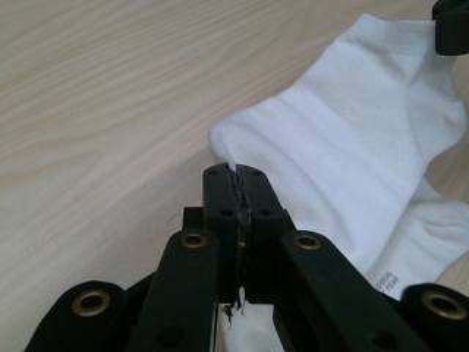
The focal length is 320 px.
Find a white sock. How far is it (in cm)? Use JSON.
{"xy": [343, 137], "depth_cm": 16.0}
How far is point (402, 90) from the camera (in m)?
0.16
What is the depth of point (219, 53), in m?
0.26
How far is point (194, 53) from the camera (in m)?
0.25
